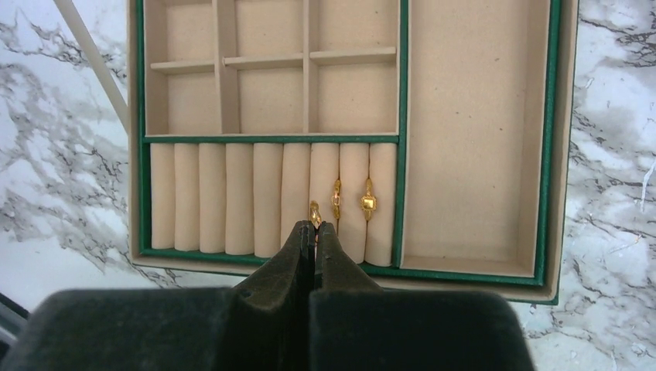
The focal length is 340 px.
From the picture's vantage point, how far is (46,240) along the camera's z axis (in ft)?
0.930

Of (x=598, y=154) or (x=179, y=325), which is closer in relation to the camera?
(x=179, y=325)

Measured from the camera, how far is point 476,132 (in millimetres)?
172

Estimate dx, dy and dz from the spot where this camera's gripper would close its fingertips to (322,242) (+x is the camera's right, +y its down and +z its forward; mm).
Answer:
(3, 0, -33)

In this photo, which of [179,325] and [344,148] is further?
[344,148]

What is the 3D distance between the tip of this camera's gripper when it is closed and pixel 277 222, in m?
0.040

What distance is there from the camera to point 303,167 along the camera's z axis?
176 mm

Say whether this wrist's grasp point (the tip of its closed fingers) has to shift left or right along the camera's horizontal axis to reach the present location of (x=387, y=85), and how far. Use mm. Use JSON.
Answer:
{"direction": "right", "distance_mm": 36}

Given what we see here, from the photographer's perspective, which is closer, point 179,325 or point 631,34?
point 179,325

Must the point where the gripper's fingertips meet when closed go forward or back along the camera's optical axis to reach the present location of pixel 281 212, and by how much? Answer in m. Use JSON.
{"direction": "forward", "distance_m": 0.032}

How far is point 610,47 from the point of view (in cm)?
19.3

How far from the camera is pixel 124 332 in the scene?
0.031 m

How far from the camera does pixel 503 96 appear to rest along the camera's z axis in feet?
0.551

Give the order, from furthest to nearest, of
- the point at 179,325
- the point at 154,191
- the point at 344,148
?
1. the point at 154,191
2. the point at 344,148
3. the point at 179,325

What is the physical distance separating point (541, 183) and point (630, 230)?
0.096 metres

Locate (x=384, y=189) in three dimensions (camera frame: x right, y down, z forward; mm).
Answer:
(27, 1, 168)

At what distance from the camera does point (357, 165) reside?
6.71 inches

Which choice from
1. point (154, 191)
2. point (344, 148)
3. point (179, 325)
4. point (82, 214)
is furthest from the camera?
point (82, 214)

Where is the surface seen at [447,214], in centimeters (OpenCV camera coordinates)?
(6.2, 1.4, 17.7)

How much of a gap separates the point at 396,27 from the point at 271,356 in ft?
0.553

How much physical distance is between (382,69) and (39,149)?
11.53 inches

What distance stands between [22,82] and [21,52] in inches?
0.94

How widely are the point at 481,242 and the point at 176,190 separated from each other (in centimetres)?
17.0

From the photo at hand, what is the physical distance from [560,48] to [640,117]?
0.092 metres

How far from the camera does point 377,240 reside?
0.170 metres

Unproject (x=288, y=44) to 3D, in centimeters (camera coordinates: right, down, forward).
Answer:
(-2.3, -8.0, 18.7)

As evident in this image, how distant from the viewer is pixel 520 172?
0.549 ft
